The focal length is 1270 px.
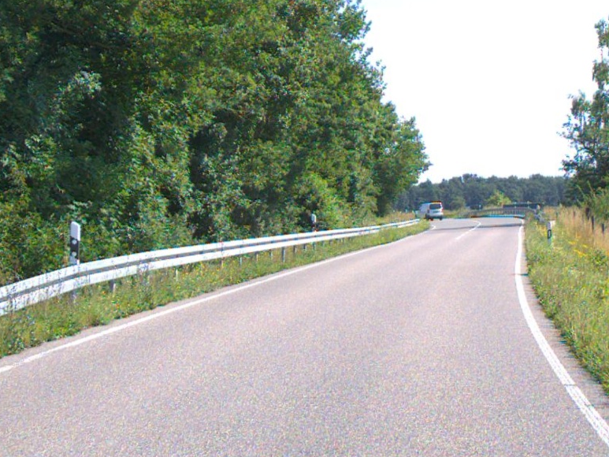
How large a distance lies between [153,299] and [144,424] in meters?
10.5

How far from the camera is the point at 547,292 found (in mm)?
20792

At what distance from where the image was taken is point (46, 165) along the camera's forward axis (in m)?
21.7

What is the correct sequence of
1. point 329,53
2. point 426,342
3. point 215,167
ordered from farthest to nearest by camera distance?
point 329,53, point 215,167, point 426,342

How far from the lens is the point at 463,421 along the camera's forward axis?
9.18 m

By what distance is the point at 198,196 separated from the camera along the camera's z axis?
3417 centimetres

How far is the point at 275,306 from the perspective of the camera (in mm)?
19136

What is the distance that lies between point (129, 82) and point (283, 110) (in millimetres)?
9675

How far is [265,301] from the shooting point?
2052 centimetres

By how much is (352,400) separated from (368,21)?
39817 millimetres

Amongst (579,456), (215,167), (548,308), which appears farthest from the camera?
(215,167)

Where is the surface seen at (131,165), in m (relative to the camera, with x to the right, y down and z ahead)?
(-3.62, -1.26, 26.63)

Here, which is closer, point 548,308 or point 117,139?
point 548,308

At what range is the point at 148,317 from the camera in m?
17.5

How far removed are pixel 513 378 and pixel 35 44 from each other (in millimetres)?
12198

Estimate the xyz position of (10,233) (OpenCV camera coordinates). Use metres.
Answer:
(-4.80, 0.08, 20.90)

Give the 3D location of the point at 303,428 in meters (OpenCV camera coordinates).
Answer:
(-0.01, 1.32, 8.85)

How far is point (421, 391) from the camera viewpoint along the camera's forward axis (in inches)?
418

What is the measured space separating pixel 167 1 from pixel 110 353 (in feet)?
38.6

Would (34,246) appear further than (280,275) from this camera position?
No

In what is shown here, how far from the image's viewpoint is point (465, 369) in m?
12.1

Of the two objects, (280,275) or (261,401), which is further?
(280,275)

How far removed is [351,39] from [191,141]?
16.0m
